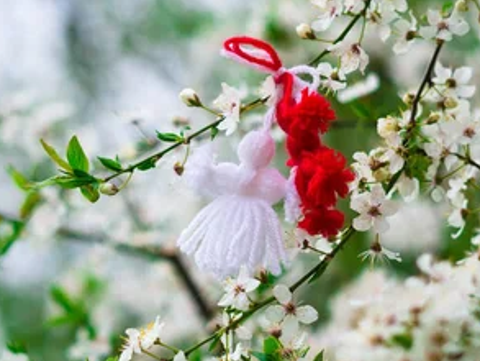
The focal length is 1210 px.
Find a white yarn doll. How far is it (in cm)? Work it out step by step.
Location: (236, 209)
Edges: (228, 276), (246, 135)
Apparent span = sqrt((246 - 228)^2 + (276 - 135)^2) = 142 px
Actual span: about 5.4 cm
Distance = focal length * actual span / apparent span = 1210 * 5.4 / 142 = 46.0 cm
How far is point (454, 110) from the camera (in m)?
0.446
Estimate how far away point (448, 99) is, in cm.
45.4
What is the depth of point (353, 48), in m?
0.449
